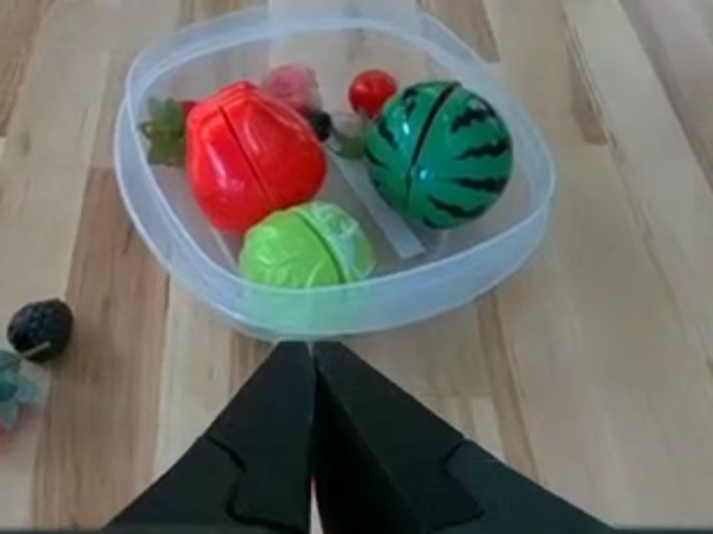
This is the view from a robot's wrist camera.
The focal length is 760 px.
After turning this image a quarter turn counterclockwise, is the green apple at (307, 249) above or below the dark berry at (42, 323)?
above
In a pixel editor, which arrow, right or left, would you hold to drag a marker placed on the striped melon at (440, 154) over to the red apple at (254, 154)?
left
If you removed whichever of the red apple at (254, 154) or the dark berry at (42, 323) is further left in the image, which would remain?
the red apple
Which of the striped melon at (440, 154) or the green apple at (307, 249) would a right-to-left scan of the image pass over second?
the green apple
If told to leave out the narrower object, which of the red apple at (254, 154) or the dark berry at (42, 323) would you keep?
the red apple
